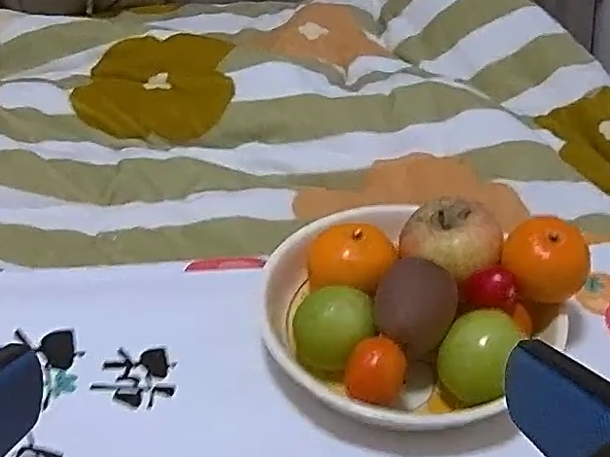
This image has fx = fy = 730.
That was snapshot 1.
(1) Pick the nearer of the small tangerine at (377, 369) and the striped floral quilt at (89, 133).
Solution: small tangerine
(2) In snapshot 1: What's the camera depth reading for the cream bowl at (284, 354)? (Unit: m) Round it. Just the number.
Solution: 0.41
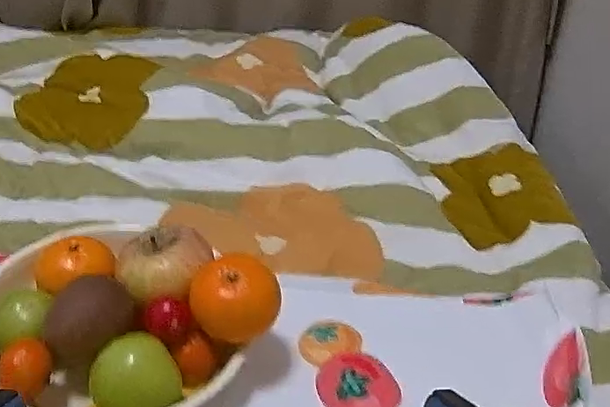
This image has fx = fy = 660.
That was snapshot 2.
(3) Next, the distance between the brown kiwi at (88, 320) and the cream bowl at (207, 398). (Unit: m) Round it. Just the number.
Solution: 0.09
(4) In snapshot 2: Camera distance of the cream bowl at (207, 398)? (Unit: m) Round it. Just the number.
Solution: 0.38
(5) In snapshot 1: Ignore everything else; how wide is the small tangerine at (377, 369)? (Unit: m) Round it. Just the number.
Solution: 0.03
